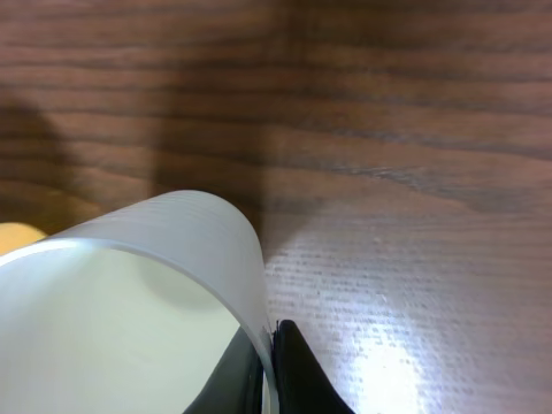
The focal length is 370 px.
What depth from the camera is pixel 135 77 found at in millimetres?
155

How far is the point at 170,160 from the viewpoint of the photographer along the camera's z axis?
0.530 ft

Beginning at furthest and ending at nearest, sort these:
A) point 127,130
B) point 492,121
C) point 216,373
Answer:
point 127,130
point 492,121
point 216,373

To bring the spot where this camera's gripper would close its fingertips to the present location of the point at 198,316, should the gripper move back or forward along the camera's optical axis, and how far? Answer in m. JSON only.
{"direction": "forward", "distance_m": 0.051}

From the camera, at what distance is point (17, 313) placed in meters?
0.092

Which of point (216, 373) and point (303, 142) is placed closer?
point (216, 373)

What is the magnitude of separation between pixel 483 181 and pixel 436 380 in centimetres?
8.9

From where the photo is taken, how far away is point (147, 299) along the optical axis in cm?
14.1

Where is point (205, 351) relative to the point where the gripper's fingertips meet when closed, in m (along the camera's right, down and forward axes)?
(-0.021, 0.018, 0.038)

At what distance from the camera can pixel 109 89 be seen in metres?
0.158

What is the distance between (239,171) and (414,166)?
69mm

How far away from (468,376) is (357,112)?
12.2 cm

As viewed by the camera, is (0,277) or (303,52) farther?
(303,52)

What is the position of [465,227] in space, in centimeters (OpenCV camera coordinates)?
(7.3, 0.8, 14.7)

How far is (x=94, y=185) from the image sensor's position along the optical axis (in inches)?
6.73

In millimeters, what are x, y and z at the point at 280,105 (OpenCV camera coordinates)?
(1, -40, 148)

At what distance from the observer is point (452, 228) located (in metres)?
0.148

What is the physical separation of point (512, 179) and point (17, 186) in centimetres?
21.8

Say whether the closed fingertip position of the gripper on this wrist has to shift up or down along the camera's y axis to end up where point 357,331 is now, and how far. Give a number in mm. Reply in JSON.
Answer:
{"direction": "down", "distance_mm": 21}

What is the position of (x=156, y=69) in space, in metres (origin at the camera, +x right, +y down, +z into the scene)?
(-0.050, -0.057, 0.153)

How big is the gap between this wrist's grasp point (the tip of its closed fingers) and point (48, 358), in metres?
0.059

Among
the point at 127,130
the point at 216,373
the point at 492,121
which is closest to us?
the point at 216,373

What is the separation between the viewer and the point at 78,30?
15.4 cm

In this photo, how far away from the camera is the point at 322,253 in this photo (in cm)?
16.0

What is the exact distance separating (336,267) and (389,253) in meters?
0.022

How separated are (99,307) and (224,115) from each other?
0.086 meters

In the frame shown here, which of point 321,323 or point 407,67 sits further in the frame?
point 321,323
